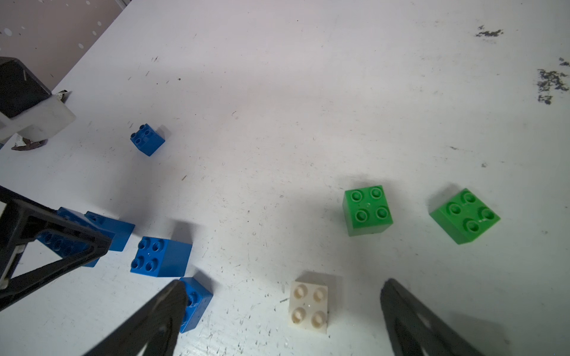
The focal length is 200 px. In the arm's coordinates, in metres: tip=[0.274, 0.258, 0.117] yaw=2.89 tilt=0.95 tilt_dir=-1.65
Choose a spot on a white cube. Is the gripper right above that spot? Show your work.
White cube: at (310, 305)
Going straight down, the gripper lands at: (307, 288)
Offset right in the picture ≈ 0.002 m
Offset up in the picture ≈ -0.012 m
Picture right, in the arm's axes = (cos(yaw), sin(yaw)) = (cos(2.89), sin(2.89)) = (-0.969, 0.249)
Picture up, in the arm's axes = (-sin(yaw), cos(yaw)) = (-0.249, -0.969)
Move = offset right · picture right + offset up · picture up = 0.002 · (-0.969, 0.249) + (-0.012) · (-0.249, -0.969) = (0.001, 0.012) m
New position = tip + move = (0.274, 0.258) + (0.001, 0.012) = (0.275, 0.270) m
Length of the move = √(0.001² + 0.012²) = 0.012 m
Lined up (within 0.02 m)? 0.012 < 0.02, so yes
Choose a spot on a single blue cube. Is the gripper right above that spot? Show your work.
Single blue cube: at (147, 139)
Going straight down, the gripper lands at: (307, 288)
Offset right in the picture ≈ -0.219 m
Offset up in the picture ≈ 0.171 m
Picture right, in the arm's axes = (cos(yaw), sin(yaw)) = (cos(2.89), sin(2.89)) = (-0.969, 0.249)
Picture up, in the arm's axes = (-sin(yaw), cos(yaw)) = (-0.249, -0.969)
Move = offset right · picture right + offset up · picture up = -0.219 · (-0.969, 0.249) + 0.171 · (-0.249, -0.969) = (0.170, -0.220) m
New position = tip + move = (0.274, 0.258) + (0.170, -0.220) = (0.444, 0.038) m
Length of the move = √(0.170² + (-0.220)²) = 0.278 m
Lined up (within 0.02 m)? 0.278 ≥ 0.02, so no
